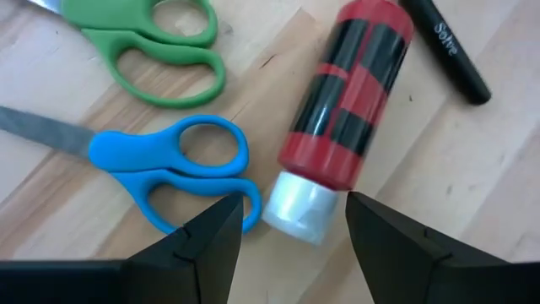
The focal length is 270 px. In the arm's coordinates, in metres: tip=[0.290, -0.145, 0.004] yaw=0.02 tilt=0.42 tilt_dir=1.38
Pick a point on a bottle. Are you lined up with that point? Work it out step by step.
Bottle: pixel (331, 134)
Going straight down, the gripper lands at: (297, 202)
Error right in the picture ≈ 0.013 m
Error up in the picture ≈ 0.026 m
Picture right, in the arm's axes = (cos(yaw), sin(yaw)) = (cos(0.02), sin(0.02)) = (1.000, 0.020)
Picture up, in the arm's axes = (-sin(yaw), cos(yaw)) = (-0.020, 1.000)
Move = error right × picture right + error up × picture up = 0.013 × (1.000, 0.020) + 0.026 × (-0.020, 1.000) = (0.012, 0.026) m
Target = tip + move = (0.290, -0.145) + (0.012, 0.026) = (0.302, -0.119) m
Distance to move = √(0.012² + 0.026²) = 0.029 m
Lined up (within 0.02 m)? 0.029 ≥ 0.02, so no
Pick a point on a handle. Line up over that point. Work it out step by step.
Handle: pixel (122, 152)
Going straight down, the gripper lands at: (297, 202)
Error right in the picture ≈ -0.075 m
Error up in the picture ≈ 0.020 m
Picture right, in the arm's axes = (cos(yaw), sin(yaw)) = (cos(0.02), sin(0.02)) = (1.000, 0.020)
Picture up, in the arm's axes = (-sin(yaw), cos(yaw)) = (-0.020, 1.000)
Move = error right × picture right + error up × picture up = -0.075 × (1.000, 0.020) + 0.020 × (-0.020, 1.000) = (-0.075, 0.018) m
Target = tip + move = (0.290, -0.145) + (-0.075, 0.018) = (0.215, -0.127) m
Distance to move = √((-0.075)² + 0.018²) = 0.077 m
Lined up before the move (within 0.02 m)? 0.077 ≥ 0.02, so no
